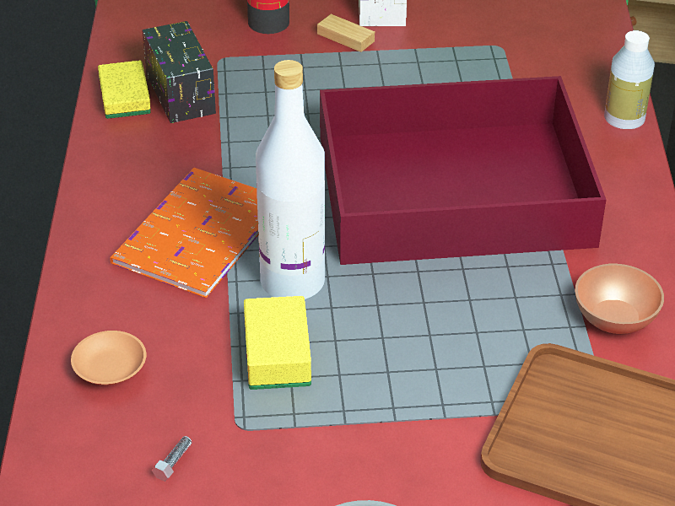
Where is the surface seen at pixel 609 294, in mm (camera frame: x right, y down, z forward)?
(316, 48, 1801)

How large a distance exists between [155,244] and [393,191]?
0.310m

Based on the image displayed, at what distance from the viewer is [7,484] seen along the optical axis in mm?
1598

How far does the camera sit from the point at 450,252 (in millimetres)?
1855

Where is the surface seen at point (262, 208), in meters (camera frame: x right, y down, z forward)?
(-0.083, -0.049, 1.729)

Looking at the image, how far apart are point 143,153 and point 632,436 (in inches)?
29.42

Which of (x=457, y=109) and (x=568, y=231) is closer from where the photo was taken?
(x=568, y=231)

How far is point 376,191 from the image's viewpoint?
194.9 centimetres

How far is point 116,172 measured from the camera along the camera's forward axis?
198.2cm

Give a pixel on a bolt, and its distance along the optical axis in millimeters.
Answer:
[171,460], 1606 millimeters

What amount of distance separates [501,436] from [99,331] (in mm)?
473

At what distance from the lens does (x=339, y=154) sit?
2003 millimetres

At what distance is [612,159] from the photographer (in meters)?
2.007

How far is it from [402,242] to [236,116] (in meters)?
0.357

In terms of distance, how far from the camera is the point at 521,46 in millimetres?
2199

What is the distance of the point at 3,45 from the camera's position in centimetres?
339.0

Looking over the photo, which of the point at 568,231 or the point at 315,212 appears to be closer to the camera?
the point at 315,212

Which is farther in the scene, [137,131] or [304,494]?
[137,131]

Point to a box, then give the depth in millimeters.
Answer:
(179, 72), 2021 millimeters
